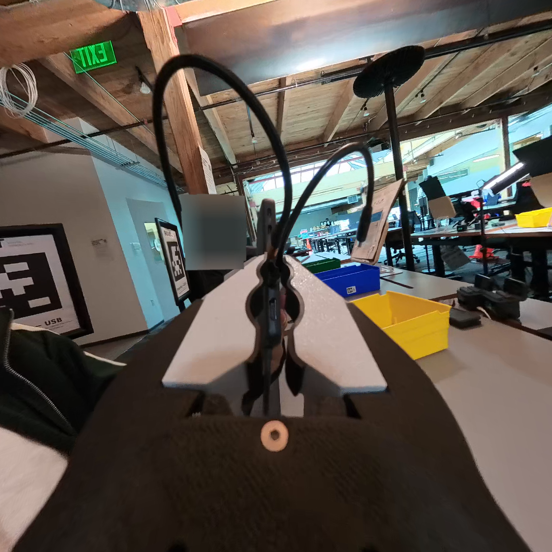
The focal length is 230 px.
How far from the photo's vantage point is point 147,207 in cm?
469.8

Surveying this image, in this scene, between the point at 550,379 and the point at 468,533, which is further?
the point at 550,379

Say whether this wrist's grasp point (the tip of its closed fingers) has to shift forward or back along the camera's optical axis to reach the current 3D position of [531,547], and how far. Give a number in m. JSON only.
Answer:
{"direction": "forward", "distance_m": 0.064}

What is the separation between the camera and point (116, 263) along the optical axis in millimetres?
3761

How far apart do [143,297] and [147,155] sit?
10.445 ft

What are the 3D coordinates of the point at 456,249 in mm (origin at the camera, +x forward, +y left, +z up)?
(3180, -2481, 361)

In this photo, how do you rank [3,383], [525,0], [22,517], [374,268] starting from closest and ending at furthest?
[22,517]
[3,383]
[374,268]
[525,0]

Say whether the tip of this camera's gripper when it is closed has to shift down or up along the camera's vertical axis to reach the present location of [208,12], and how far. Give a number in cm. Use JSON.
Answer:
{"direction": "up", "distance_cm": 207.6}

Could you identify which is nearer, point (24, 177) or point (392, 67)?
point (392, 67)

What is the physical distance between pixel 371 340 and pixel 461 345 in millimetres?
621

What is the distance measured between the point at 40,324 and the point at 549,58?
816.3cm

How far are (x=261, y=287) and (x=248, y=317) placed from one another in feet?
0.070

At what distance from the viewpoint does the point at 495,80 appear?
492.5 cm

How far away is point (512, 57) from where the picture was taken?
14.138 feet

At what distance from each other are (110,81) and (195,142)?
2.358m

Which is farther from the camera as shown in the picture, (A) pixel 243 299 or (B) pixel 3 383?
(B) pixel 3 383

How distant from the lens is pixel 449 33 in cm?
192.3

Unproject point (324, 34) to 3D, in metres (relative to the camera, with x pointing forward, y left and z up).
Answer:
(1.903, -0.400, 1.980)

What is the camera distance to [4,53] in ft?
5.811

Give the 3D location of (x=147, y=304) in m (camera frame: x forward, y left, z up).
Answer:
(4.050, 2.245, -0.500)

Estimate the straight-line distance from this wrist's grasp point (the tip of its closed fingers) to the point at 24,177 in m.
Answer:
5.273

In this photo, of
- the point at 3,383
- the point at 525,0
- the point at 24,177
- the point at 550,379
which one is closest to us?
the point at 3,383

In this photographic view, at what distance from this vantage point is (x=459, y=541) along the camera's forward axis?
3.7 cm

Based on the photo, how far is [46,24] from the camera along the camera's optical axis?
1.693 metres

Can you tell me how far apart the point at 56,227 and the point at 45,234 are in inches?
1.11

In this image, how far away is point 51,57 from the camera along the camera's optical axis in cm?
219.8

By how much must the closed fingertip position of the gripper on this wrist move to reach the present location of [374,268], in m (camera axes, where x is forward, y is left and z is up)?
(0.939, -0.464, 0.023)
